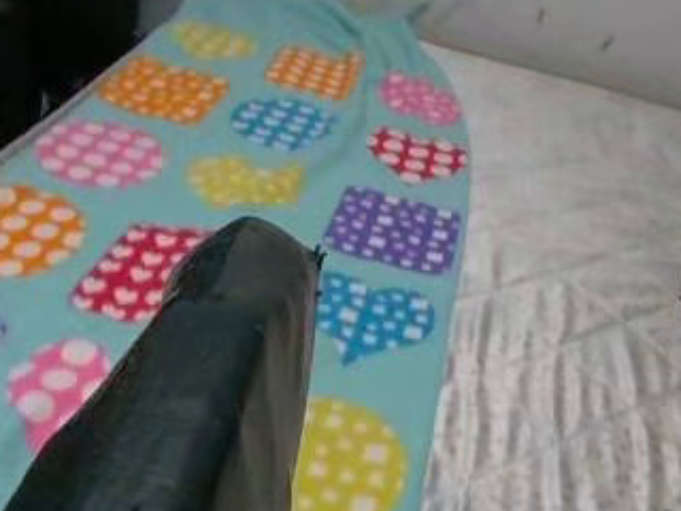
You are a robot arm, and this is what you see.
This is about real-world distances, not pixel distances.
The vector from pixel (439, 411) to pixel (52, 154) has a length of 19.4 inches.
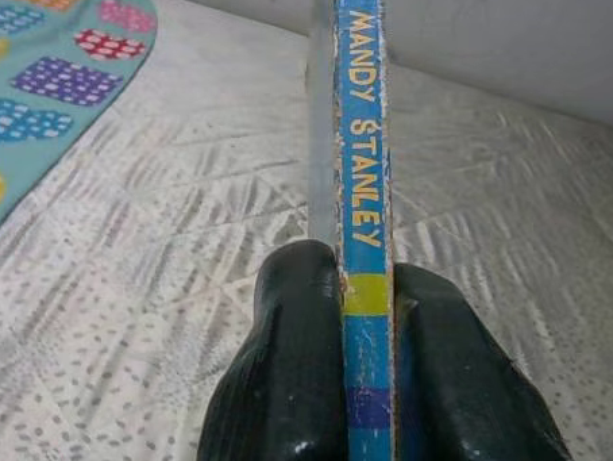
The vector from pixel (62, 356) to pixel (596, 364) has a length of 24.1 inches.
